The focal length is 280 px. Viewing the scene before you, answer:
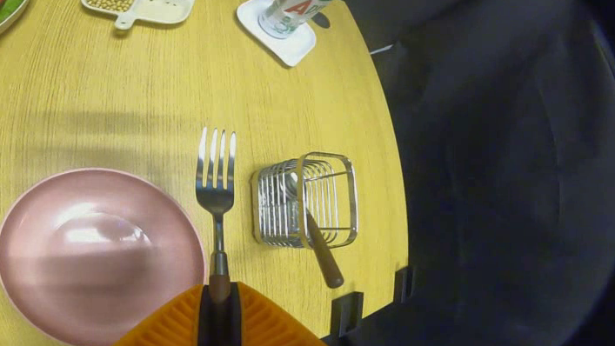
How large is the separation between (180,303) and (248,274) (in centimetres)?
21.9

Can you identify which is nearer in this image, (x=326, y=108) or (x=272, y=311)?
(x=272, y=311)

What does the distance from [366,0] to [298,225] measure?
0.73 metres

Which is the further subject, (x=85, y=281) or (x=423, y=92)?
(x=423, y=92)

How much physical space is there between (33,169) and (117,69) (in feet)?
0.53

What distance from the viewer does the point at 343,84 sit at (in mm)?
499

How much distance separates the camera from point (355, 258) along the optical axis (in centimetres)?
43.2

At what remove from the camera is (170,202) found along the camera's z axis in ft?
0.78

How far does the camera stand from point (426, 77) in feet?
2.58

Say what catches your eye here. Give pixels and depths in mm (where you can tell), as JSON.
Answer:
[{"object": "wire cutlery holder", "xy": [306, 202]}, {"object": "pink plate", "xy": [99, 253], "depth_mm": 200}, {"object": "fork", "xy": [216, 177]}, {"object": "spoon", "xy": [315, 236], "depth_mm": 253}, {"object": "round wooden table", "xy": [95, 105], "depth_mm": 223}]

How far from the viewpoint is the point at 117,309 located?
19.7cm

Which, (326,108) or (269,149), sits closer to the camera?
(269,149)

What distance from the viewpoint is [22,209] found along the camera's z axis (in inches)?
5.71

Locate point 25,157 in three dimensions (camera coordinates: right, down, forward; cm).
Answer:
(-26.5, -1.7, 16.6)

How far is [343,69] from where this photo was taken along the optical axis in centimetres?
51.2

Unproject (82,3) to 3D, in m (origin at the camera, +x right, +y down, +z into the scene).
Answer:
(-0.270, -0.268, 0.208)

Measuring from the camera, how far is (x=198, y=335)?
81 millimetres

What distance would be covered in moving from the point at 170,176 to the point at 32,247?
0.562ft
